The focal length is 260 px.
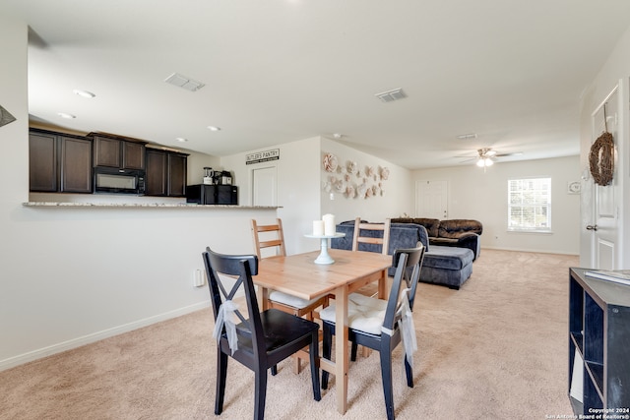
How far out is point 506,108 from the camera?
125 inches

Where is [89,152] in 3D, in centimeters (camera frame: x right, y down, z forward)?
(-360, -91, 418)

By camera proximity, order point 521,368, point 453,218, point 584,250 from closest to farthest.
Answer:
1. point 521,368
2. point 584,250
3. point 453,218

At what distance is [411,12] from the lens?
163 centimetres

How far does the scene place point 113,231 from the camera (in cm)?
226

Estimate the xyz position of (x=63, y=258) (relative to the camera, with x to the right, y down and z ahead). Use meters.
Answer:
(-1.93, 0.37, 2.01)

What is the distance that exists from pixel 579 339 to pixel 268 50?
267cm

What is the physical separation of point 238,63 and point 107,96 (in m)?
1.76

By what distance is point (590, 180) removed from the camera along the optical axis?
8.25ft

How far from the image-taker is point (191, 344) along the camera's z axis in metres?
2.12

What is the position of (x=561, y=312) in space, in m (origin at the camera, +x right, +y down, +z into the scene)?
(2.60, 1.08, 2.77)

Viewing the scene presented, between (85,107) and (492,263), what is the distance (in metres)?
7.12

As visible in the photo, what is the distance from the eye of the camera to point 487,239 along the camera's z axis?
7090mm

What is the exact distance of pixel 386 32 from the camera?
72.2 inches

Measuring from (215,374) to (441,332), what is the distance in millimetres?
1865

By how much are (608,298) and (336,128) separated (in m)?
3.58

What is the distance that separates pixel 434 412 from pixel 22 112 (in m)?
3.17

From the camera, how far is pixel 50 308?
195cm

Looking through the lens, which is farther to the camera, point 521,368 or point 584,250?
point 584,250

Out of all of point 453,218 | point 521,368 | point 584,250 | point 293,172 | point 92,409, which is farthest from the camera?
point 453,218

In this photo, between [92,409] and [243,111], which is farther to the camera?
[243,111]

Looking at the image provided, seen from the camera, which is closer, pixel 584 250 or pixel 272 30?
pixel 272 30

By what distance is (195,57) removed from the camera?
214 centimetres
